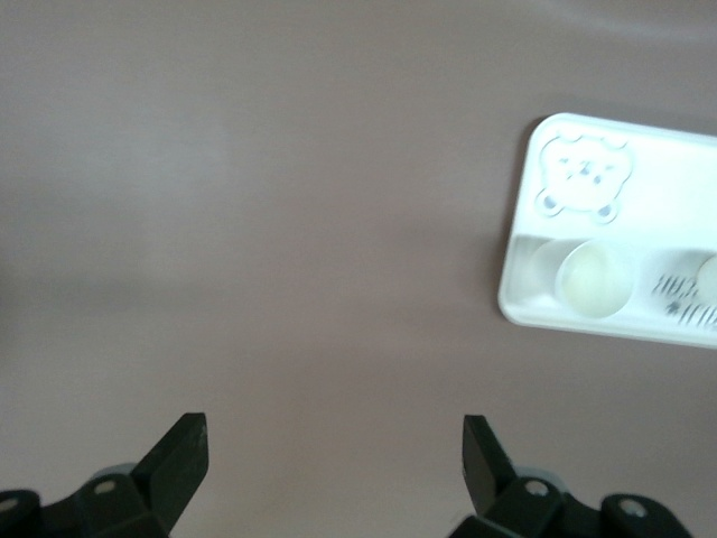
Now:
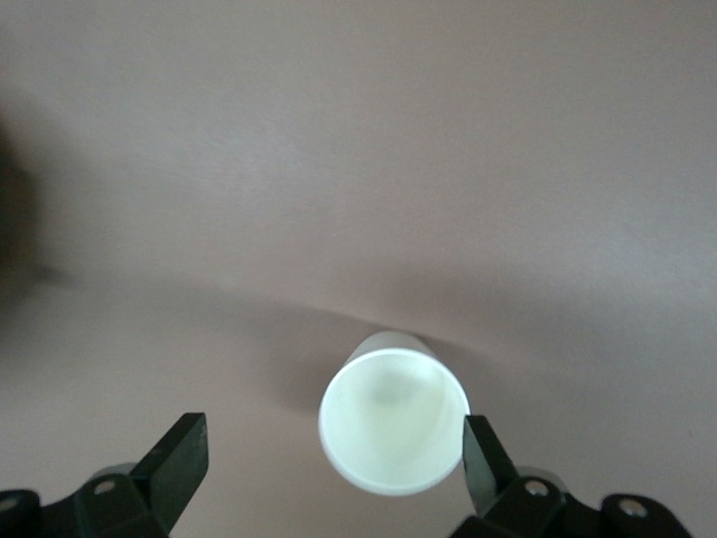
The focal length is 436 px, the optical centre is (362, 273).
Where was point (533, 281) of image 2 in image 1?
[284, 243]
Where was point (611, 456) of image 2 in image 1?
[363, 344]
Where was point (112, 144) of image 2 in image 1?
out of view
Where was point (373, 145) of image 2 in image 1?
[159, 177]
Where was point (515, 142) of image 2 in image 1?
[249, 158]
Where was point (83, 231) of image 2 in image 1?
out of view
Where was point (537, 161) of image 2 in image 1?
[266, 167]
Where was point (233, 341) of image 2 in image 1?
[103, 320]
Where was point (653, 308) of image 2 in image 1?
[364, 245]
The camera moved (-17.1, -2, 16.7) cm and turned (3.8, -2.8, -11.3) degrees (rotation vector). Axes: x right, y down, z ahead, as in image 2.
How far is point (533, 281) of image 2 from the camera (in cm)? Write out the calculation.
Same point in image 1: (284, 243)
Lens distortion: small
Without the rotation = (284, 243) rotated by (-3.8, 2.8, 11.3) degrees = (310, 259)
Disparity in x = 310 - 533 = -223 px
Pixels from centre = 310 - 362 = -52 px
Depth = (focal length * move right - pixels from centre * move ahead) / disparity = (436 * (-17.1) - (-52) * 16.7) / (-223) = (-7455.6 - (-868.4)) / (-223) = -6587.2 / (-223) = 29.5 cm
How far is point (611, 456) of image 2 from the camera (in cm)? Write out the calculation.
Same point in image 1: (363, 344)
Lens distortion: small
Without the rotation = (363, 344) rotated by (-3.8, 2.8, 11.3) degrees = (367, 375)
Disparity in x = 367 - 611 = -244 px
Pixels from centre = 367 - 362 = 5 px
Depth = (focal length * move right - pixels from centre * move ahead) / disparity = (436 * (-17.1) - 5 * 16.7) / (-244) = (-7455.6 - 83.5) / (-244) = -7539.1 / (-244) = 30.9 cm
